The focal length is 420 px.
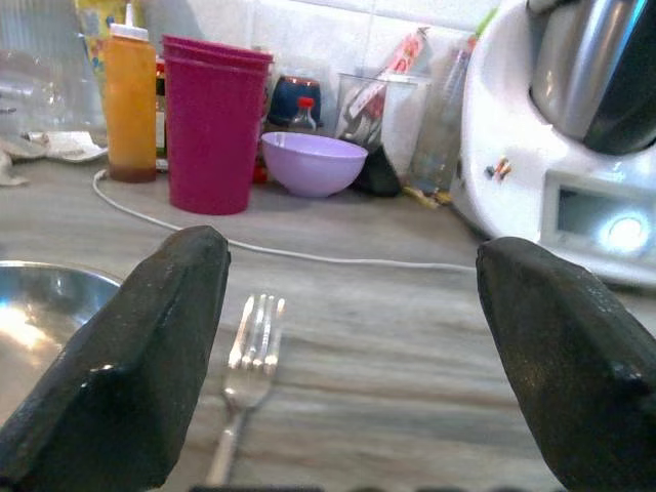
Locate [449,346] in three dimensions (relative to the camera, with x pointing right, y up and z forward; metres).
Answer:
(0.080, -0.072, 0.274)

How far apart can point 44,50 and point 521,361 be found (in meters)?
0.762

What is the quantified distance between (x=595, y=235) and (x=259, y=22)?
1.806 feet

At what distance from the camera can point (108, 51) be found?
43.9cm

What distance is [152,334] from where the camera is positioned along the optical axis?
0.199ft

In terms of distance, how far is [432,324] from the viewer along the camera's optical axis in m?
0.296

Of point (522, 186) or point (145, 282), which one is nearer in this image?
point (145, 282)

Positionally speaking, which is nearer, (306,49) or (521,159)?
(521,159)

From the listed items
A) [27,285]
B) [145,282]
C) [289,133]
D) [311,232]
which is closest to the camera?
[145,282]

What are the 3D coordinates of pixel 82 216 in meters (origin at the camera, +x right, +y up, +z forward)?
(-0.219, 0.019, 0.369)

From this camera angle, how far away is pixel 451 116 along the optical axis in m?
0.630

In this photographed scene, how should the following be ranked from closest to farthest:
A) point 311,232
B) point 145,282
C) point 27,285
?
point 145,282 → point 27,285 → point 311,232

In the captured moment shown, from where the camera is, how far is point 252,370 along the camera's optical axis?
21.8 centimetres

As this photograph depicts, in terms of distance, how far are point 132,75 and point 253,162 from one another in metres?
0.160

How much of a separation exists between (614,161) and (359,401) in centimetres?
41.2

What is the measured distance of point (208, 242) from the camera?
9.2cm

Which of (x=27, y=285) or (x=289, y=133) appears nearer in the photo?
(x=27, y=285)

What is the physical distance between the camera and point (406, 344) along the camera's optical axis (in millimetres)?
268

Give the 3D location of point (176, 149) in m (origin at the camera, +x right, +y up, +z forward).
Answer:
(-0.151, 0.088, 0.414)

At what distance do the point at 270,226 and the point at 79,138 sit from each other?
33.8 centimetres

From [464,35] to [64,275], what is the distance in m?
0.626

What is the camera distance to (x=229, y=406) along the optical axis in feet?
0.632

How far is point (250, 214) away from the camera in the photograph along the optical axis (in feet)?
1.470
